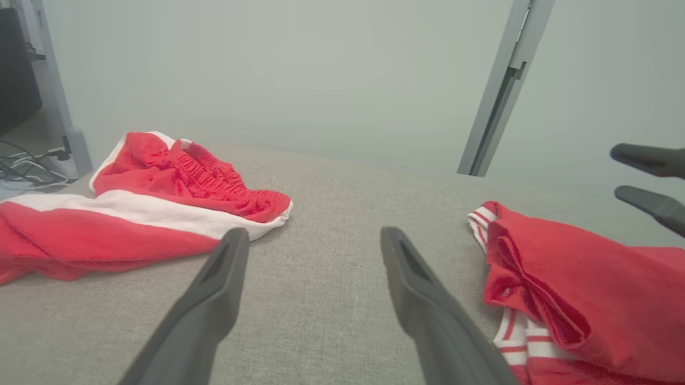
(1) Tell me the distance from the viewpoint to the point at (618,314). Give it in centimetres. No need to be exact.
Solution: 22 centimetres
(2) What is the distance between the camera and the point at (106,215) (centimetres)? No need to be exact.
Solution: 24 centimetres
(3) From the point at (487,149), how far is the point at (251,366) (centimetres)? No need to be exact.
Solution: 73 centimetres
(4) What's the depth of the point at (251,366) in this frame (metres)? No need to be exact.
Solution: 0.19 metres
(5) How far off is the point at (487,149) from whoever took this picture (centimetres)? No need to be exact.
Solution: 78 centimetres
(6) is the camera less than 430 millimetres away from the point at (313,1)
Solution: no
